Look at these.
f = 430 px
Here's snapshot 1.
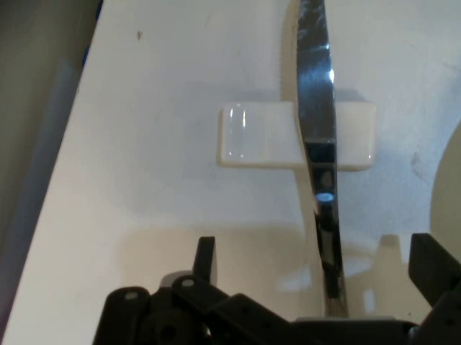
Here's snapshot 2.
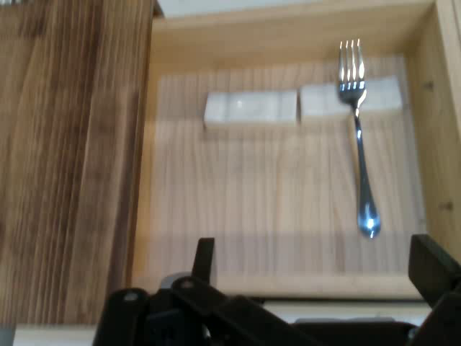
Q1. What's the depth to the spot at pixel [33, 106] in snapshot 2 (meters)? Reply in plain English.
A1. I'd estimate 0.434 m.

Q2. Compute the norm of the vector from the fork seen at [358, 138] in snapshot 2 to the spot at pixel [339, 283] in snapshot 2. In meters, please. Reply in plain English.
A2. I'd say 0.178 m.

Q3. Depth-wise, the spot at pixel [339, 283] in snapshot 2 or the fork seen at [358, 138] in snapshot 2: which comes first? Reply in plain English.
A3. It's the spot at pixel [339, 283] in snapshot 2.

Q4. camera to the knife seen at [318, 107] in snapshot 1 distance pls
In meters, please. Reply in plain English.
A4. Approximately 0.205 m.

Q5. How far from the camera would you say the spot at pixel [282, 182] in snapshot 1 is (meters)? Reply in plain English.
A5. Roughly 0.223 m from the viewpoint.

